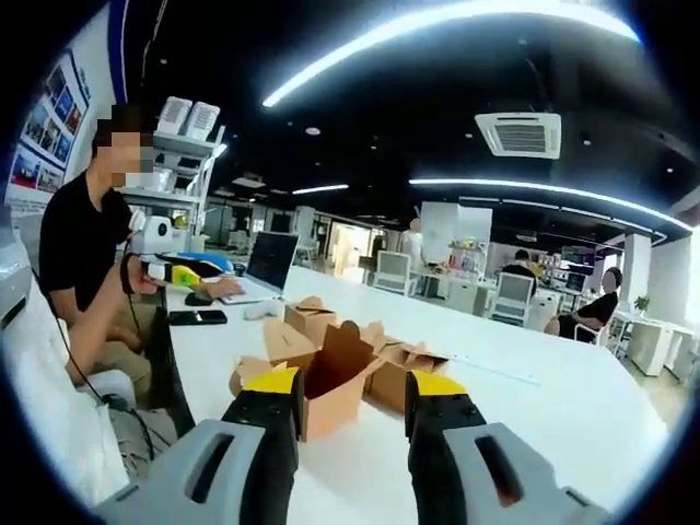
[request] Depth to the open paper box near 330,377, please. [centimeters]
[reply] 31.8 centimeters
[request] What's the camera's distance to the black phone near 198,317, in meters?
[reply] 0.498 meters
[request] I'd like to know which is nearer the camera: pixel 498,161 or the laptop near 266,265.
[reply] the laptop near 266,265
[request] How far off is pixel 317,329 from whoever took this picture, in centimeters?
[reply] 52.2 centimeters
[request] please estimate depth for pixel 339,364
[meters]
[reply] 0.315 meters
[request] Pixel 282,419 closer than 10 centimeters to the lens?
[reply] yep
